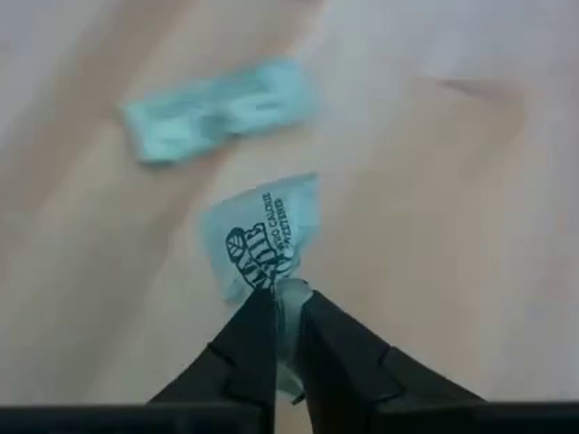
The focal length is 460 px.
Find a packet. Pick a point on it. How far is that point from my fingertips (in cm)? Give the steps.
Where the fingertips would meet: pixel (297, 314), depth ≈ 10.9 cm
Packet: pixel (214, 112), depth ≈ 15.4 cm
Ahead = object depth - fingertip depth = 15.4 - 10.9 = 4.5 cm
Right of the fingertips ≈ -2.3 cm
Down from the fingertips ≈ -6.0 cm
Straight-line distance = √(ahead² + right² + down²) = √(4.5² + (-2.3)² + (-6.0)²) = 7.8 cm
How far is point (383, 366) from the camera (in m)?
0.068
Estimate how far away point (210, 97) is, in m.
0.157
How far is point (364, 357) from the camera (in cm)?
7.1
